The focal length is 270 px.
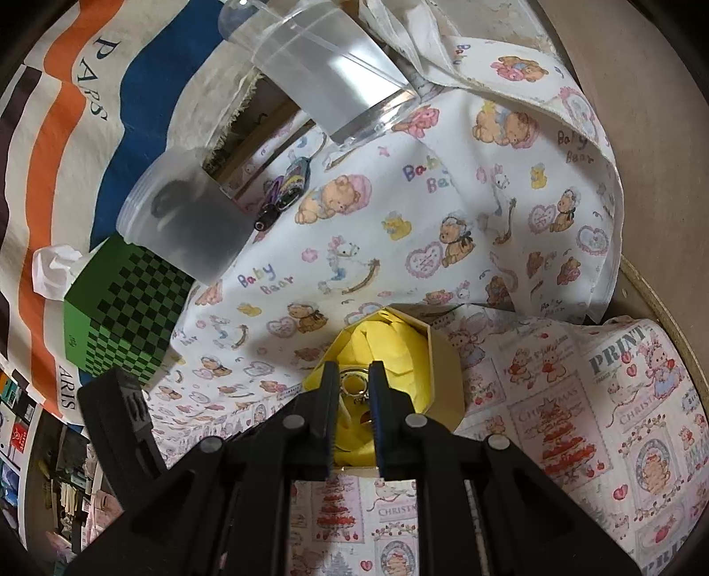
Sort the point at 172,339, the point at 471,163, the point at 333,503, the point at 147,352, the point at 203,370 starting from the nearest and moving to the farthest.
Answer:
the point at 471,163, the point at 333,503, the point at 147,352, the point at 172,339, the point at 203,370

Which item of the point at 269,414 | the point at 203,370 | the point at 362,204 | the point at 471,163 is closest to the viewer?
the point at 471,163

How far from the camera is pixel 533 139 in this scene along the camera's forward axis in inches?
4.60

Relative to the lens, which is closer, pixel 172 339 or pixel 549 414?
pixel 549 414

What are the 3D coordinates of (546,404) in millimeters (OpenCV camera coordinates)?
(124, 67, 131)

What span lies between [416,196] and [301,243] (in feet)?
0.247

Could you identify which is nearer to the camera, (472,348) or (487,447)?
(487,447)

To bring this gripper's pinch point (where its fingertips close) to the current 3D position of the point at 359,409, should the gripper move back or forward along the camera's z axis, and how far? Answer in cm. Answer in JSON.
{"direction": "forward", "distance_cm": 6.4}

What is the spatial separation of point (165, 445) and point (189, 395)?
42.5cm

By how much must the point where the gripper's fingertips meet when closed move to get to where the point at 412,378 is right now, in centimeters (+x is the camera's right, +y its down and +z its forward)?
(3.9, 1.7, 4.6)

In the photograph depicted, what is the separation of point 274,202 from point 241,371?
18.8 centimetres

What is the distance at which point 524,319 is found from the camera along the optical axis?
17.2 cm

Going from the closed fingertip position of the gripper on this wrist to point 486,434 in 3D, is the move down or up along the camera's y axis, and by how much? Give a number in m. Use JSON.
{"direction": "down", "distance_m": 0.052}

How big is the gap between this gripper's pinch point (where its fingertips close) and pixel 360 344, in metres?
0.087

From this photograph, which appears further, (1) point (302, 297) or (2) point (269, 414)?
(2) point (269, 414)

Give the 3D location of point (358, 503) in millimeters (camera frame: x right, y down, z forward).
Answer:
(4, 155, 164)

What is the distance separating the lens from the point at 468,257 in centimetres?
18.5

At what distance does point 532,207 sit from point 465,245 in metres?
0.059

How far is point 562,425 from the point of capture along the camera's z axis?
0.383 feet

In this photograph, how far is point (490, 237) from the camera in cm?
14.6

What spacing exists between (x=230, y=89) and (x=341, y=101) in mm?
91

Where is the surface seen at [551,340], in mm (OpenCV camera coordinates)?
(135, 29, 147)

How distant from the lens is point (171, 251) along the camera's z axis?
18.7 cm

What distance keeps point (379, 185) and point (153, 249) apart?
0.192 m

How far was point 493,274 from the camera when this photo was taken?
198mm

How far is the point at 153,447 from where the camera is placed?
10.7 cm

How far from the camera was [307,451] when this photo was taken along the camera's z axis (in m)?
0.070
